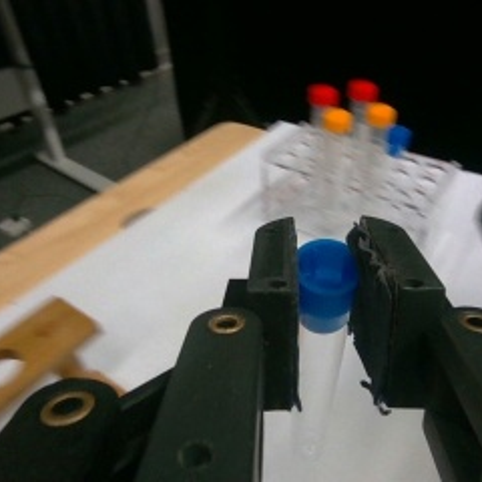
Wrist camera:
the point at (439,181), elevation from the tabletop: 2.8 inches
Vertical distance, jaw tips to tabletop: 7.2 inches
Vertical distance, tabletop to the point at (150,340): 0.0 inches
